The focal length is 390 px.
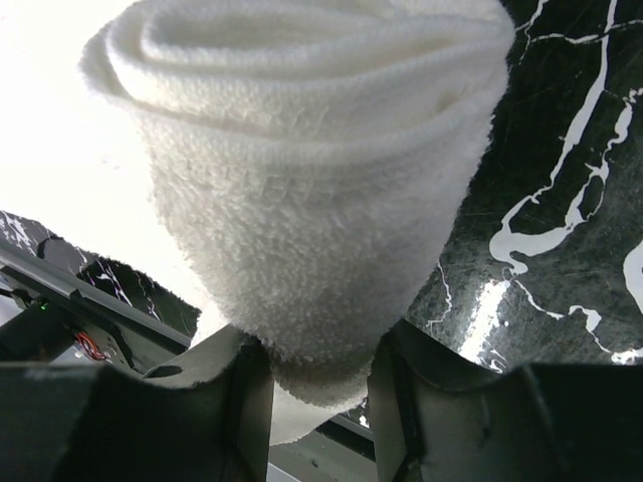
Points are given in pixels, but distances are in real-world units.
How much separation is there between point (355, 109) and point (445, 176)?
2.5cm

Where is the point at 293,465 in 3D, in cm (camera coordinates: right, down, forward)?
(-3.0, 21.0, 37.2)

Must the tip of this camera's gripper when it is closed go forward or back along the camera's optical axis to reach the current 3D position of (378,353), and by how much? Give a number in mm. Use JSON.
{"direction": "back", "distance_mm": 45}

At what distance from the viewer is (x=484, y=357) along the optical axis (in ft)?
0.578

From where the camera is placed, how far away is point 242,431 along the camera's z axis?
0.257ft

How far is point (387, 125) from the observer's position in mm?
75

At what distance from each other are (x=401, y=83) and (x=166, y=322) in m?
0.313

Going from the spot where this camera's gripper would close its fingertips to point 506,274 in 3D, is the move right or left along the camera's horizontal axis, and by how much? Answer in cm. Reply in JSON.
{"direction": "right", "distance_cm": 6.9}

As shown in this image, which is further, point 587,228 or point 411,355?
point 587,228

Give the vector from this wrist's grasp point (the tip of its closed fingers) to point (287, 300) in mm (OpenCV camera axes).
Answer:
(-7, -7, -59)

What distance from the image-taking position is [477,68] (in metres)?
0.079

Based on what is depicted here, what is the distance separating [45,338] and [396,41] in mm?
483

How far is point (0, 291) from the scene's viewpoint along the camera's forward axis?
49.2cm

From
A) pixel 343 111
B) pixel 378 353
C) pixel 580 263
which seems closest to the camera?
pixel 343 111

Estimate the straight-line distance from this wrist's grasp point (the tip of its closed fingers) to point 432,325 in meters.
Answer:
0.062

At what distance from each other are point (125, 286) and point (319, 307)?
29.1 cm

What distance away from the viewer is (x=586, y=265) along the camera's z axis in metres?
0.129

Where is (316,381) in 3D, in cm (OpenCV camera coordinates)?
(-0.3, 4.1, 11.8)

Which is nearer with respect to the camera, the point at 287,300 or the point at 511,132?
the point at 287,300

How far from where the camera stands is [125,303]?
0.352 m

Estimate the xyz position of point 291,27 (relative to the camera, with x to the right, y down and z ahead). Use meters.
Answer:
(-0.006, -0.041, 0.073)

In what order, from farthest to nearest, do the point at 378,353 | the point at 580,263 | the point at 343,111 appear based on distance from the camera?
the point at 580,263, the point at 378,353, the point at 343,111

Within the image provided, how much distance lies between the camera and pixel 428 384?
6.1 centimetres

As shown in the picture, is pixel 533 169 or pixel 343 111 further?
pixel 533 169

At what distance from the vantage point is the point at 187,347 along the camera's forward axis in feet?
1.138

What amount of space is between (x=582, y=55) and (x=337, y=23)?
0.225 ft

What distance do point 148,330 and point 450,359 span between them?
348mm
